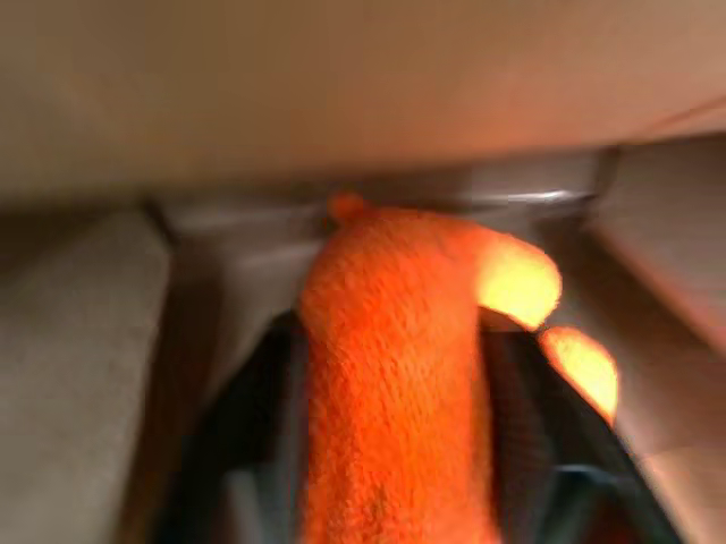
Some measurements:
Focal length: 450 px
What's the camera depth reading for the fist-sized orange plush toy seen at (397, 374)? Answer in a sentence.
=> The range from the camera to the fist-sized orange plush toy seen at (397, 374) is 75 mm.
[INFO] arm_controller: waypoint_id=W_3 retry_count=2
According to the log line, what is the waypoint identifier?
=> W_3
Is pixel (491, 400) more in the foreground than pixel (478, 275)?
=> yep
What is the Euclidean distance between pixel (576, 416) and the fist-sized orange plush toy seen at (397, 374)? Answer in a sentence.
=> As the crow flies, pixel (576, 416) to the fist-sized orange plush toy seen at (397, 374) is 28 mm.
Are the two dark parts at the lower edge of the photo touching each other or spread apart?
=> They are spread apart.
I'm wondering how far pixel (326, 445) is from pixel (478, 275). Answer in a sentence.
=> From pixel (478, 275) to pixel (326, 445) it is 50 mm.
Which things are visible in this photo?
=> An orange and yellow plush toy, dark gripper fingers, and grey-brown surfaces
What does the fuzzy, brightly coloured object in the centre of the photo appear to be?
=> It appears to be an orange plush toy with yellow parts.
